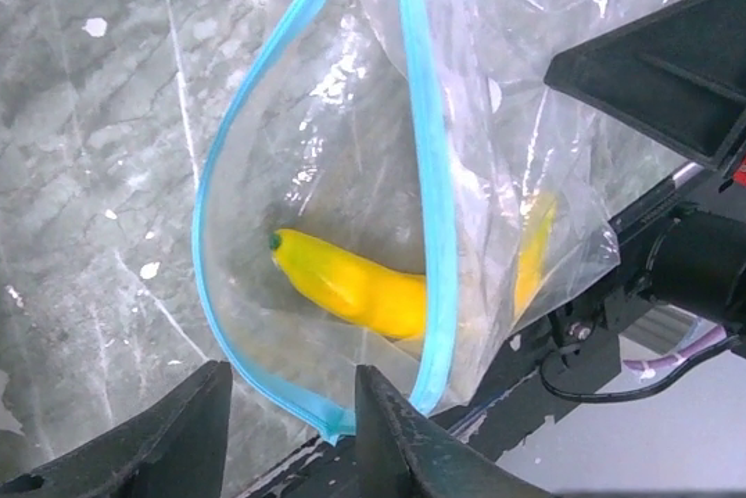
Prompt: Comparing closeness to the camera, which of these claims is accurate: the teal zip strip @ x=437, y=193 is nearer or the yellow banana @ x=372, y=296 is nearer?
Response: the teal zip strip is nearer

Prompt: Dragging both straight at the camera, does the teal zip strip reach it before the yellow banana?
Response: yes

